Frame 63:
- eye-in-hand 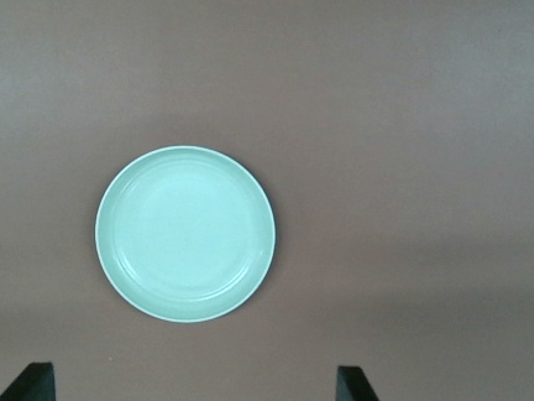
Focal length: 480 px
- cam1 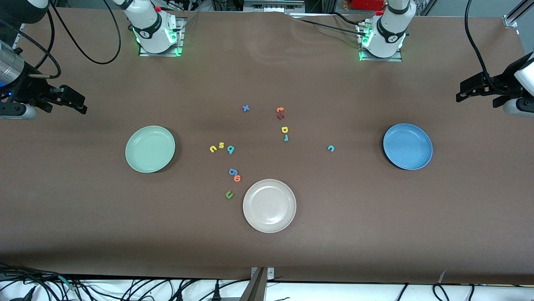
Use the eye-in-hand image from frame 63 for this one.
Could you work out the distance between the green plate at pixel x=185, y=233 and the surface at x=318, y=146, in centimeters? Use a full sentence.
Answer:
The distance from the green plate at pixel x=185, y=233 to the surface at x=318, y=146 is 18.0 centimetres.
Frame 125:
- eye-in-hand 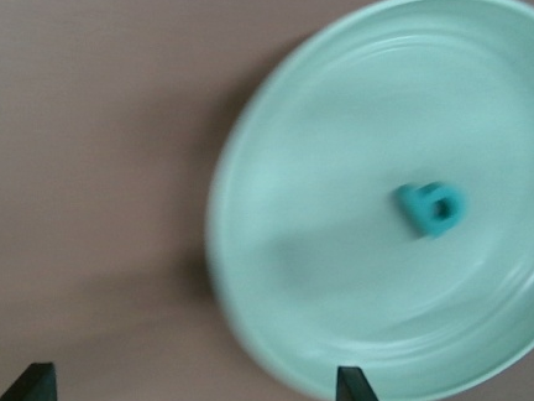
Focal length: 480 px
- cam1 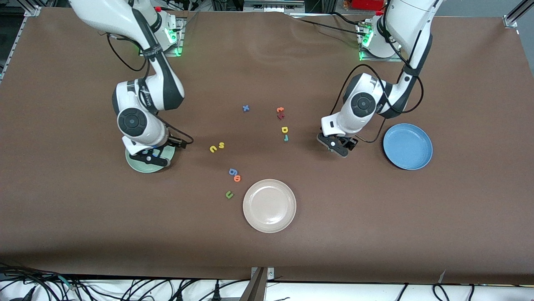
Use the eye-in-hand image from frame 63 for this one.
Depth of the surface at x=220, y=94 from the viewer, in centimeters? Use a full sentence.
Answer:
The camera sees the surface at x=220, y=94 at a depth of 53.4 centimetres.
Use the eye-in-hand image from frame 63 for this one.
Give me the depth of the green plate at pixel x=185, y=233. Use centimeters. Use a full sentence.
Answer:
The camera is separated from the green plate at pixel x=185, y=233 by 54.5 centimetres.
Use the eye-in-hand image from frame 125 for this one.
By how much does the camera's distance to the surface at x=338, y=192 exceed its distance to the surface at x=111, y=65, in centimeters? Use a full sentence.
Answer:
Measured from the camera, the surface at x=338, y=192 sits behind the surface at x=111, y=65 by 3.2 centimetres.
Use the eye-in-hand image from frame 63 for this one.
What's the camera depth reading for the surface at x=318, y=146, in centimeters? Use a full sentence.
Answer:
The photo places the surface at x=318, y=146 at a depth of 54.7 centimetres.
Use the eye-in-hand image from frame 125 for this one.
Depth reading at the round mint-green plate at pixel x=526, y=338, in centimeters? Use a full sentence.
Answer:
The scene depth at the round mint-green plate at pixel x=526, y=338 is 26.0 centimetres.
